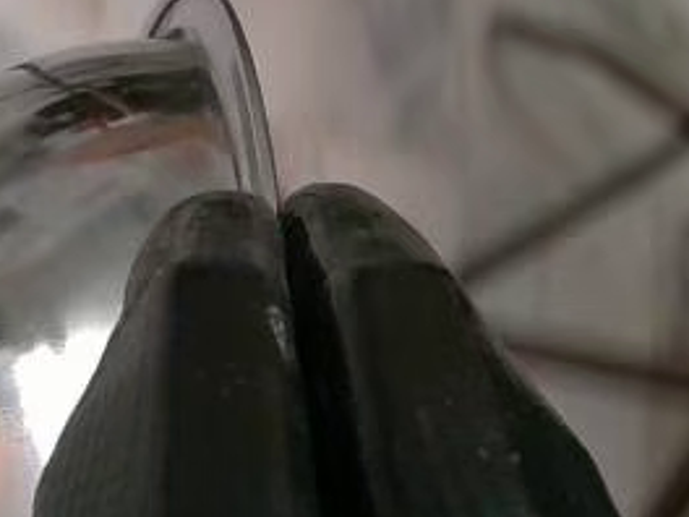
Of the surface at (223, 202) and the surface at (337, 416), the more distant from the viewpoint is the surface at (223, 202).
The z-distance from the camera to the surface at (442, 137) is 973 millimeters.
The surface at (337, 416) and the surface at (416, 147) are 894 millimeters apart.
